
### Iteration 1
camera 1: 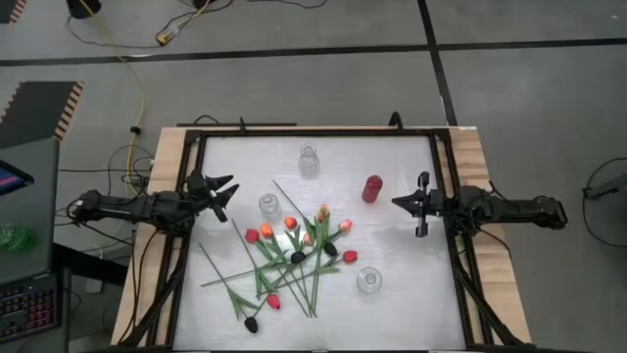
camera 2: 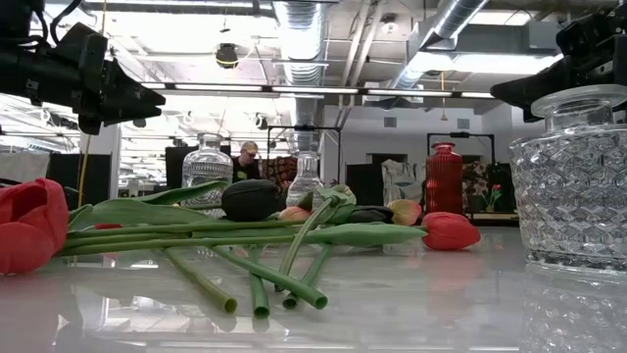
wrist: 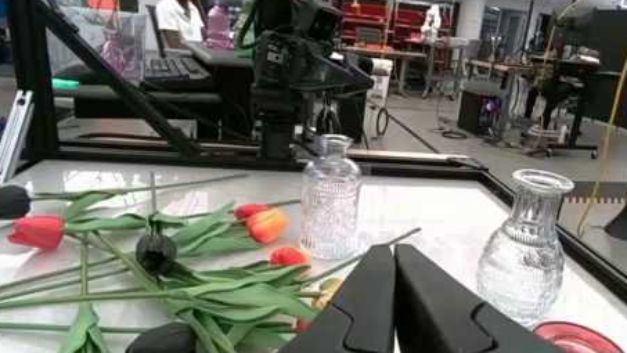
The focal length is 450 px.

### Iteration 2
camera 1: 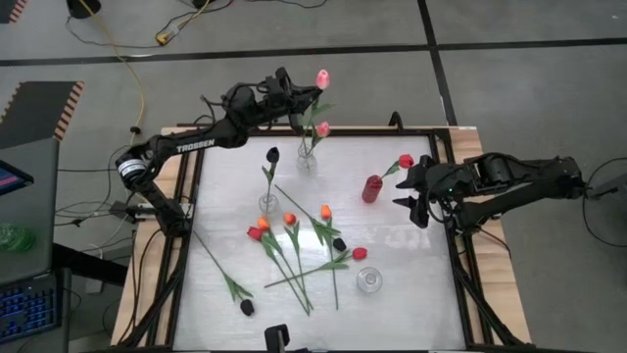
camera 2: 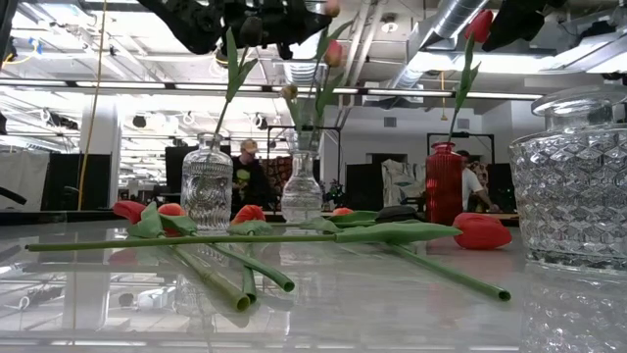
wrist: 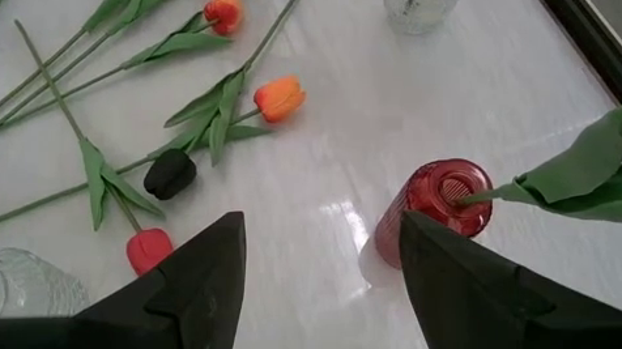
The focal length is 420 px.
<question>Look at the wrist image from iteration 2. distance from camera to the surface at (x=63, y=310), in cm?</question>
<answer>28.0 cm</answer>
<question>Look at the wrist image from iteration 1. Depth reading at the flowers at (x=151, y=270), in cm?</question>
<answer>40.8 cm</answer>
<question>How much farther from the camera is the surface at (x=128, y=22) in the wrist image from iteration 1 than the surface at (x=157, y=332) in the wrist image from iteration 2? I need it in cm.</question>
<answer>128.9 cm</answer>
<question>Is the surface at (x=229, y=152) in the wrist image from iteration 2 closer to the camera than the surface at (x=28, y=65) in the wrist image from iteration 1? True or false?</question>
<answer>true</answer>
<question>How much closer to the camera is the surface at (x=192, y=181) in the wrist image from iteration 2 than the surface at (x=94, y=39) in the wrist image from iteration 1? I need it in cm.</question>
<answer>91.0 cm</answer>
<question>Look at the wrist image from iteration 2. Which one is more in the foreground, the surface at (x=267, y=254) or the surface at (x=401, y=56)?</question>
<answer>the surface at (x=267, y=254)</answer>
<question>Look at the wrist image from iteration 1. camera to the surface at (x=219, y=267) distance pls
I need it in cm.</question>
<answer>43.9 cm</answer>
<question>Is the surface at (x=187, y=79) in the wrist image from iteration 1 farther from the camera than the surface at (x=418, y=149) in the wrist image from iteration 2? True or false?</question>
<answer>true</answer>
